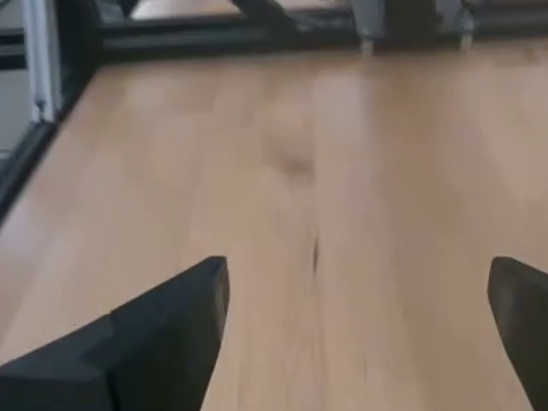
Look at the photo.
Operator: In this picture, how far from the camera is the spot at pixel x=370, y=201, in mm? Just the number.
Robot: 322
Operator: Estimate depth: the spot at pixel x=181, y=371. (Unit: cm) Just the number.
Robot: 7.9
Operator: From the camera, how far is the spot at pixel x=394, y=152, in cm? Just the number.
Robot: 35.8
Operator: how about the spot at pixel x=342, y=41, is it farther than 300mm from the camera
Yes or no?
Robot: Yes
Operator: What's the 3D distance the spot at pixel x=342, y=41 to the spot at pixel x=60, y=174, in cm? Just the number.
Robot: 31.1
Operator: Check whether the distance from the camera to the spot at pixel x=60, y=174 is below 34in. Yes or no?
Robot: Yes
